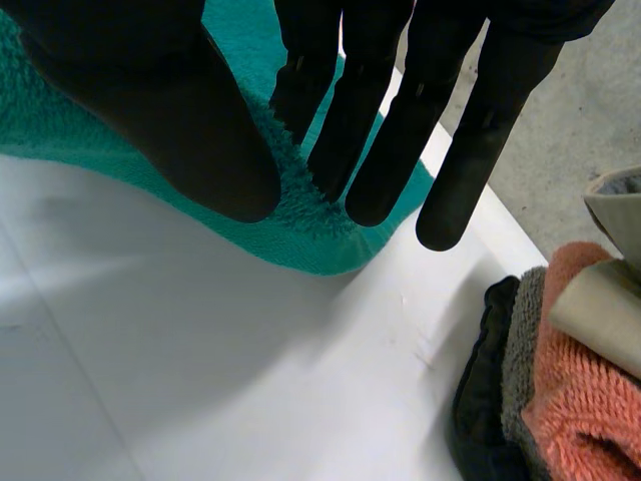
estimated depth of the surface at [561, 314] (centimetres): 14.7
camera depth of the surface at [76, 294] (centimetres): 13.2
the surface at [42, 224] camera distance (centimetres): 13.7
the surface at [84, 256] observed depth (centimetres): 14.0
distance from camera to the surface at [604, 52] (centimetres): 42.5
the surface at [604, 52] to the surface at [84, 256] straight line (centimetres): 53.0
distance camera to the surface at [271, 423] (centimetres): 15.2
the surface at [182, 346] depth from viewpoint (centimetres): 14.5
